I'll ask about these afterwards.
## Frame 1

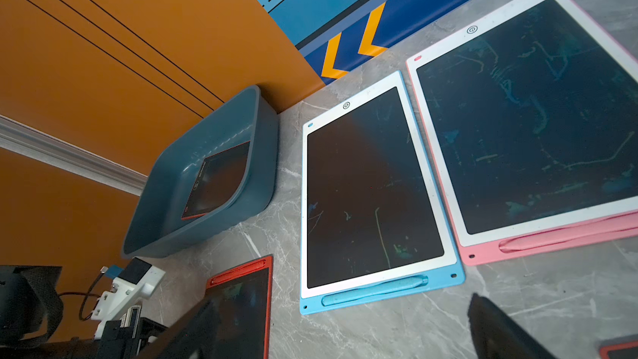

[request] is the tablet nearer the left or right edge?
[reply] right
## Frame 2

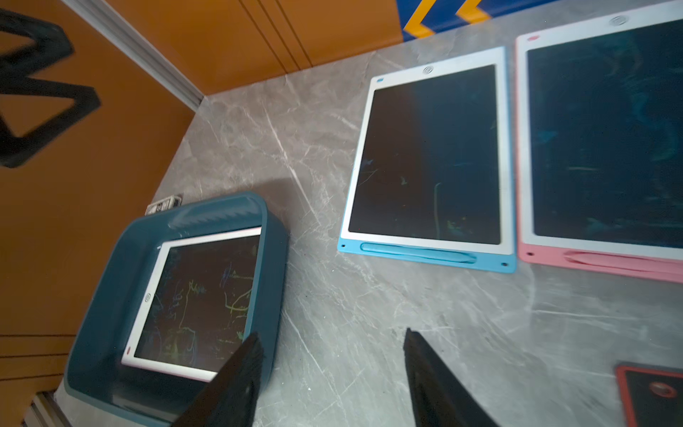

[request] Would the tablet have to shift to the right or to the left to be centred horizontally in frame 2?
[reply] left
